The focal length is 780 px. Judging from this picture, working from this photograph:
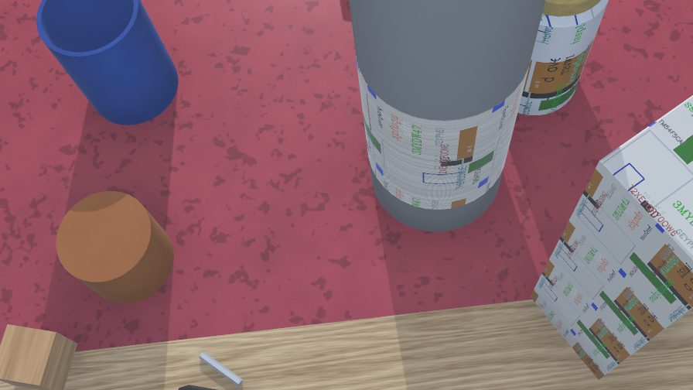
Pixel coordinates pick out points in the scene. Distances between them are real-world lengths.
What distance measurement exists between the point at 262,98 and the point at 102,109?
11.3 cm

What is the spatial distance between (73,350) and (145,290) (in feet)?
0.196

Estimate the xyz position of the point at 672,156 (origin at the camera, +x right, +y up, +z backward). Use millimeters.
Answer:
(128, 15, -305)

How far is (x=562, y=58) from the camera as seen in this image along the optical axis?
1.546 feet

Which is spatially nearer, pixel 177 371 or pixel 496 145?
pixel 496 145

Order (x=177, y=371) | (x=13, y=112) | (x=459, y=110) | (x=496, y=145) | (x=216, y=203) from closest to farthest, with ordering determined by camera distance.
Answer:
(x=459, y=110), (x=496, y=145), (x=177, y=371), (x=216, y=203), (x=13, y=112)

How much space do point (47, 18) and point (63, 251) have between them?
15.3cm

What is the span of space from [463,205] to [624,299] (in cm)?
13.5

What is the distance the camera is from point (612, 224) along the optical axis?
331 millimetres

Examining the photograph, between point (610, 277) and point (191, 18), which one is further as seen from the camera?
point (191, 18)

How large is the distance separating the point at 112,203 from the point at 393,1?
259mm

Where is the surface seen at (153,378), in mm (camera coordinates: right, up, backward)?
(-122, -116, -493)

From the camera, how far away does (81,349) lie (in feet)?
1.653

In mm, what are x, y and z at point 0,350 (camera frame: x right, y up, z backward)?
(-210, -94, -474)

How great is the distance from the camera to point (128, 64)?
0.505m

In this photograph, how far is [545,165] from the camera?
20.77 inches

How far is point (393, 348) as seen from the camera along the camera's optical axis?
1.600ft

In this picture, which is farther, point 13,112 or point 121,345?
point 13,112

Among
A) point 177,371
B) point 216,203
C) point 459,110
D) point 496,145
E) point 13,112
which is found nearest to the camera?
point 459,110

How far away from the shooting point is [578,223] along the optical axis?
1.185 feet

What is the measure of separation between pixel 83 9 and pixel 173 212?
15.1 cm

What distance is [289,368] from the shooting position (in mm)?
488

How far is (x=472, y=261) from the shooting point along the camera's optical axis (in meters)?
0.506
